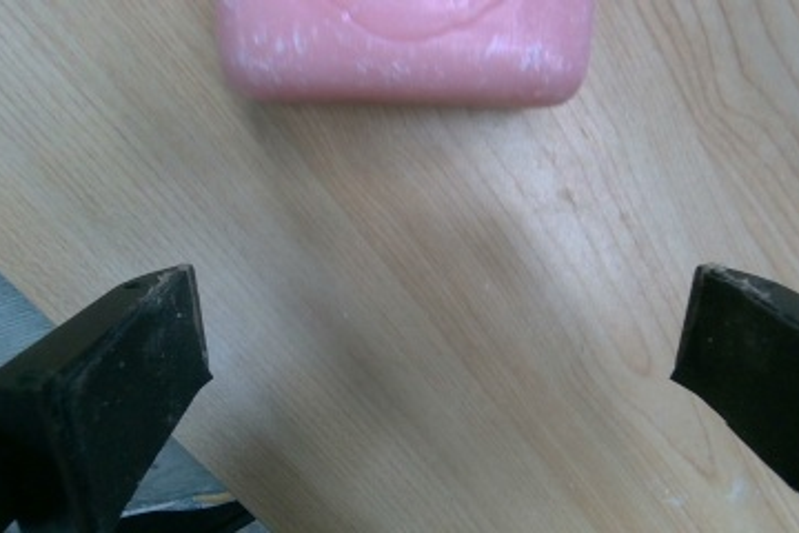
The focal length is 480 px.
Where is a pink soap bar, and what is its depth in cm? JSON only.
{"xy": [407, 52], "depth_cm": 9.2}
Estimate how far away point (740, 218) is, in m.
0.140
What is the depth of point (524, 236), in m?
0.136
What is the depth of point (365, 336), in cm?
13.9
